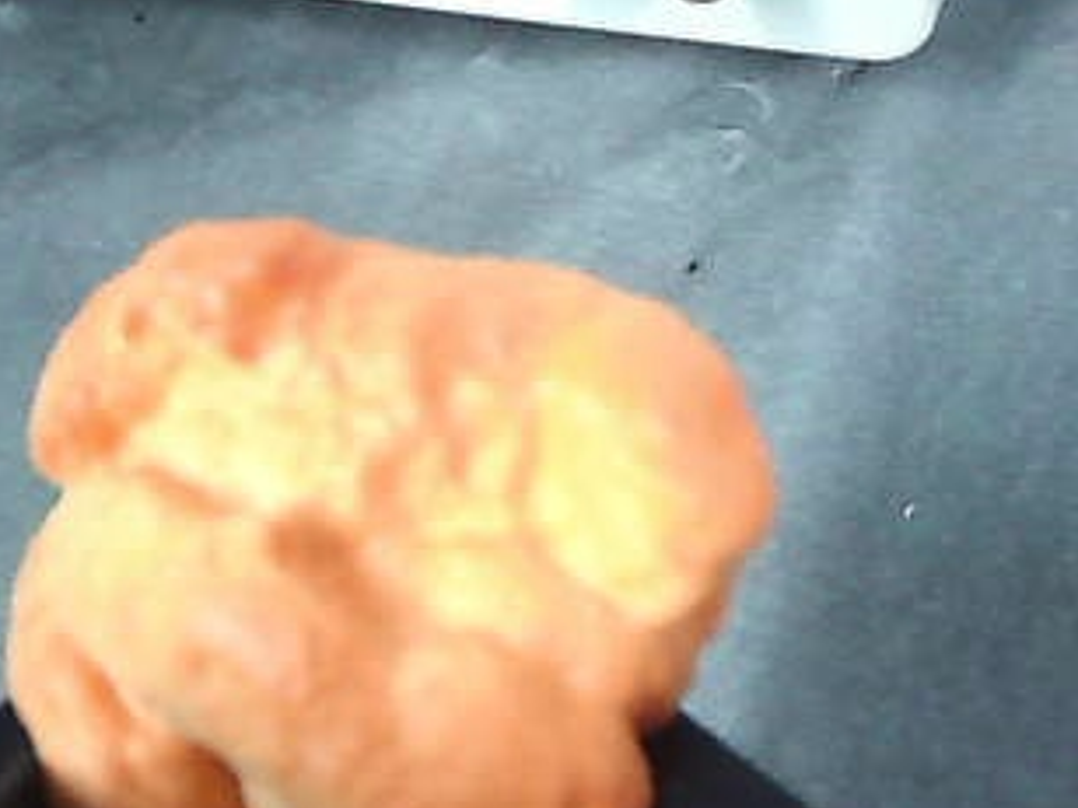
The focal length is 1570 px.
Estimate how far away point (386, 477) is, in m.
0.099
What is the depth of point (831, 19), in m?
0.271
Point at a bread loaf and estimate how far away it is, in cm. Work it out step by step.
Pixel: (386, 568)
Edge pixels: (16, 702), (663, 723)
Size in pixels = sqrt((663 - 16)**2 + (723 - 702)**2) = 647 px
True size ~ 4.3 cm
Depth = focal length * true size / size in pixels = 1570 * 4.3 / 647 = 10.4 cm
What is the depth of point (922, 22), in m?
0.267
